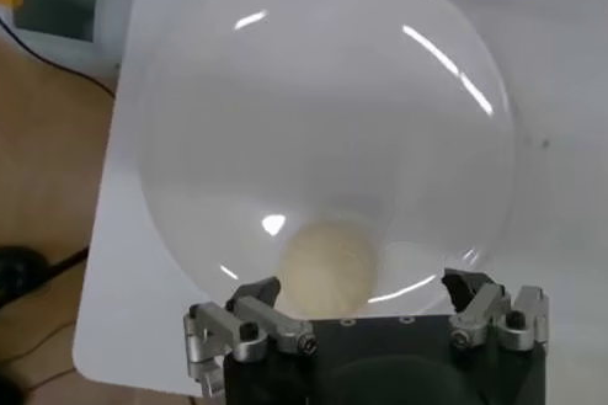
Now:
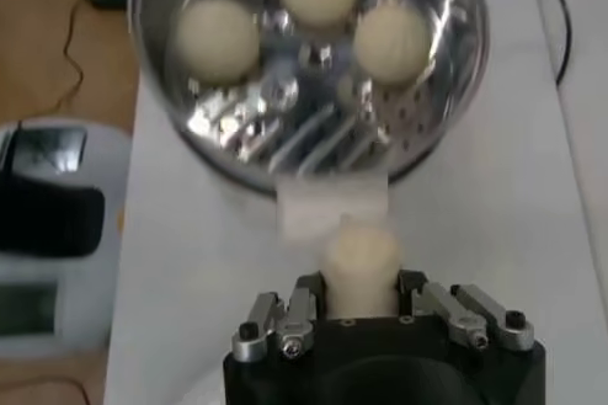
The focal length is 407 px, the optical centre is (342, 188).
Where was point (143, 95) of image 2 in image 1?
out of view
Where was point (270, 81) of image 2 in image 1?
out of view
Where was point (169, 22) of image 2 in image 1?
out of view
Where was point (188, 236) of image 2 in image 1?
out of view
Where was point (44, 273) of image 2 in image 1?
out of view
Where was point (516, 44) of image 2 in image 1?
out of view
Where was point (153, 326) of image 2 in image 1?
out of view
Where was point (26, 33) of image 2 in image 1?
out of view
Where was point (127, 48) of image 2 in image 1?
out of view
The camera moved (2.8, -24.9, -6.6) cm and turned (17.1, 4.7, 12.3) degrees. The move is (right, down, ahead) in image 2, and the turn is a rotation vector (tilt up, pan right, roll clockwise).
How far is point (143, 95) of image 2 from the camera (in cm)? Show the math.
In image 1: out of view, so can't triangulate
Depth by eye ≈ 52.6 cm
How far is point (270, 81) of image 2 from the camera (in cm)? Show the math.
In image 1: out of view, so can't triangulate
Depth by eye ≈ 38.8 cm
